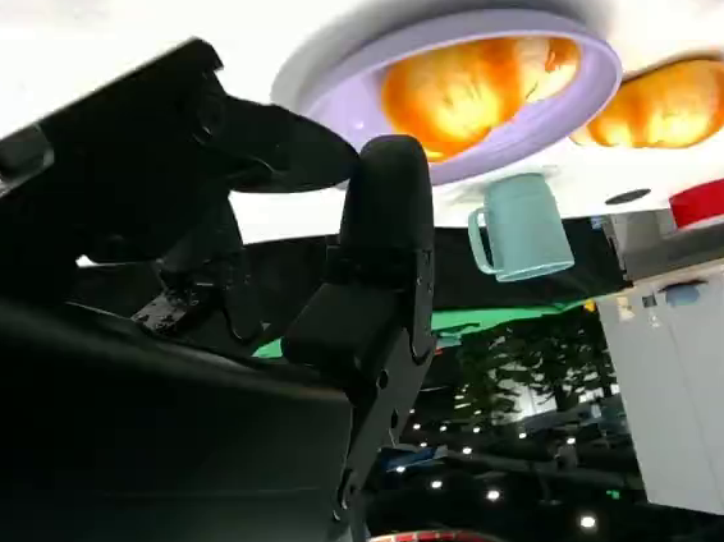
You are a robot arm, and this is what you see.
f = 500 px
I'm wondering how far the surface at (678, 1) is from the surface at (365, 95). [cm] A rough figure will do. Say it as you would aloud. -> Seventeen centimetres
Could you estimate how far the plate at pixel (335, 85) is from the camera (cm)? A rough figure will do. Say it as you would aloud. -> Twenty-three centimetres
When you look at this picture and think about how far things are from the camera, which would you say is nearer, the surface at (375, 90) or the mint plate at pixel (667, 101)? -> No mint plate in view
